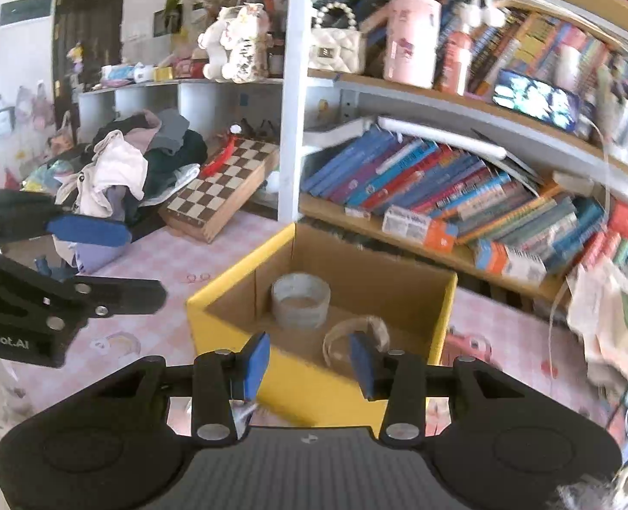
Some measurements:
1. What is the depth value of pixel (115, 205) (cm)? Return JSON.
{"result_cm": 58.0}
2. So how far is pixel (326, 109) from pixel (38, 279) (cm)? Return JSON.
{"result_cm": 74.5}
3. In this image, which is closer: pixel (326, 109) or pixel (537, 437)? Return JSON.
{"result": "pixel (537, 437)"}
